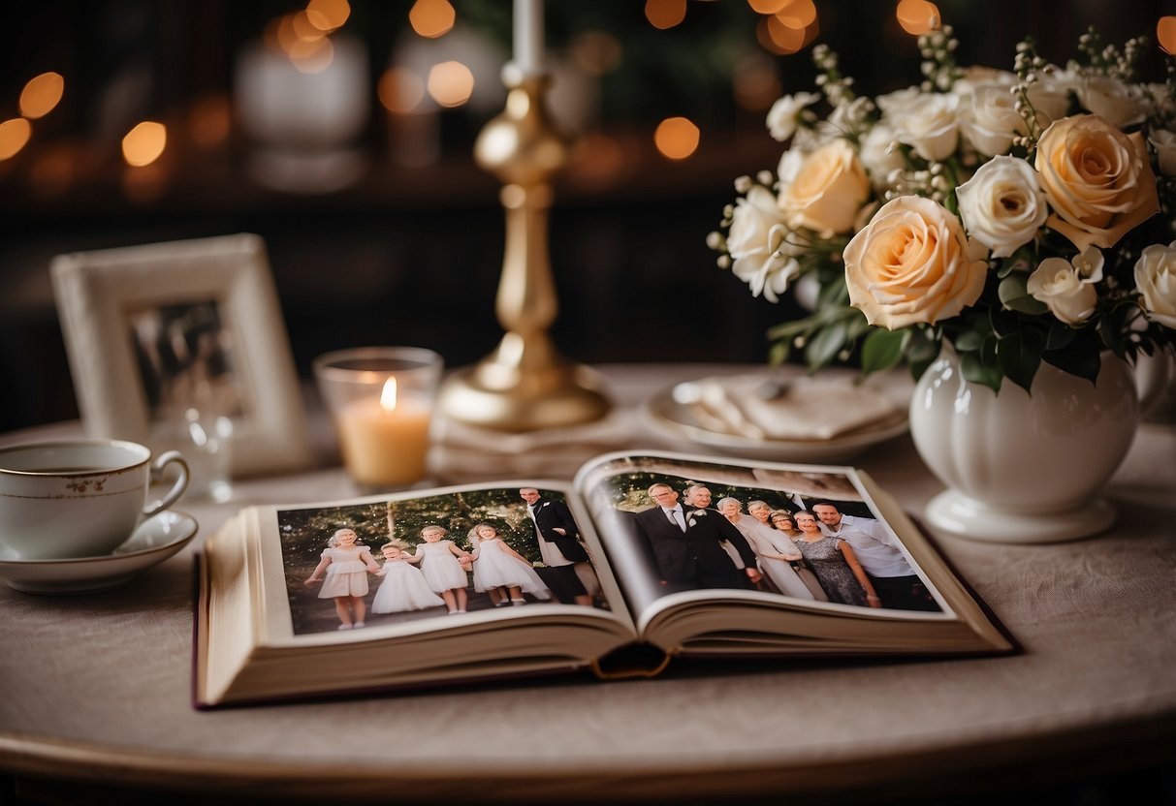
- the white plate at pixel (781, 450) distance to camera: 1120 millimeters.
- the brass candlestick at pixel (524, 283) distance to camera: 1245 millimeters.
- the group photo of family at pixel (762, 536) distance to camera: 929 millimeters.
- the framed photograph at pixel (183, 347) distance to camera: 1144 millimeters.
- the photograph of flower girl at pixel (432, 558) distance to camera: 909 millimeters.
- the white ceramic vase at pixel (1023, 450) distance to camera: 984 millimeters.
